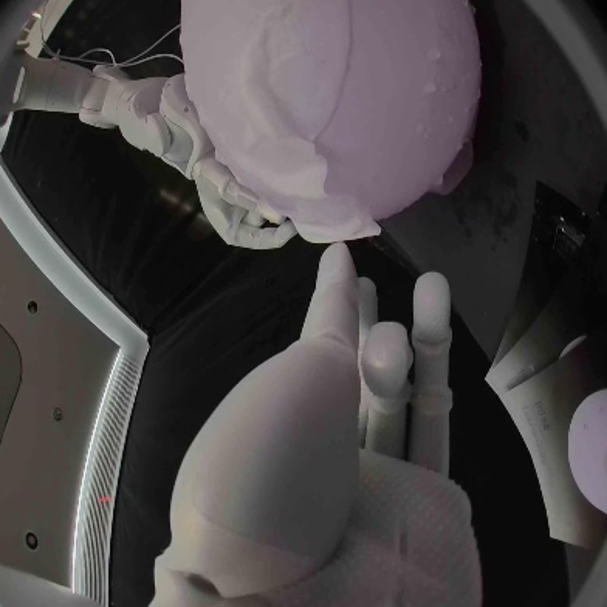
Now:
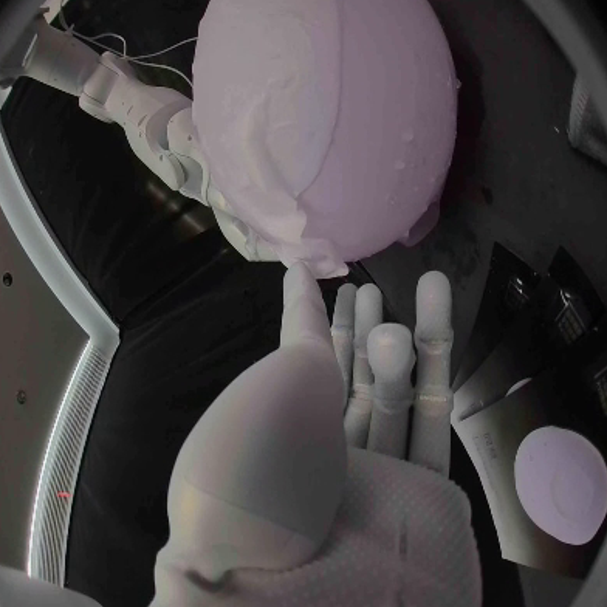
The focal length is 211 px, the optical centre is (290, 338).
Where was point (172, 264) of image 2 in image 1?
[193, 263]
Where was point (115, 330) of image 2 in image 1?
[144, 337]
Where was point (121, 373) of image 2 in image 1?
[153, 378]
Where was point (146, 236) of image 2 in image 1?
[164, 240]
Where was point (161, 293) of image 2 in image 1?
[185, 294]
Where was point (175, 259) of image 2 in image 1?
[196, 258]
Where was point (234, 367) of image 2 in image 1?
[264, 357]
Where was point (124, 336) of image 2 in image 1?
[153, 341]
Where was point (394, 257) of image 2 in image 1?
[422, 218]
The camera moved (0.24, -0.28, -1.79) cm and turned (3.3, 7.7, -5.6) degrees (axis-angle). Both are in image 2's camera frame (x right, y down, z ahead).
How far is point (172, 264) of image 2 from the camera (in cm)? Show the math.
Same point in image 1: (193, 263)
Lens distortion: too large to triangulate
Depth ≈ 115.5 cm
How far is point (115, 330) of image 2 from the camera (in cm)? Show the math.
Same point in image 1: (144, 337)
Lens distortion: too large to triangulate
Depth ≈ 123.9 cm
